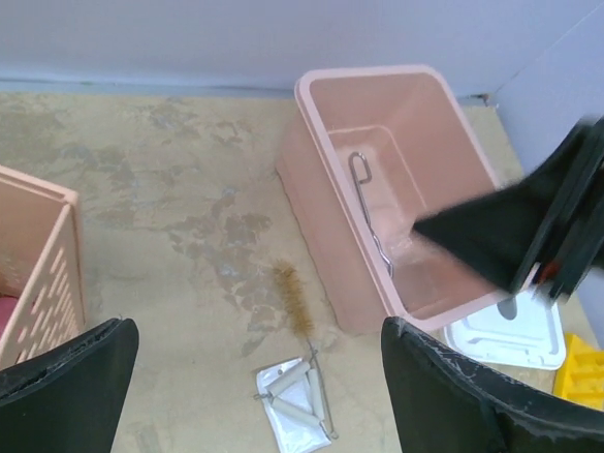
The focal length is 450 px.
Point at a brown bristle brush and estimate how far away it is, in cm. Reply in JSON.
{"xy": [290, 284], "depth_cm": 53.2}
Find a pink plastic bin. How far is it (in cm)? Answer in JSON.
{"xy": [381, 113], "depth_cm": 59.2}
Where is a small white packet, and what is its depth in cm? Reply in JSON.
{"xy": [302, 439], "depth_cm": 47.0}
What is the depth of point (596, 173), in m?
0.218
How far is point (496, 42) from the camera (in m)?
0.688
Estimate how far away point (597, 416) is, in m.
0.070
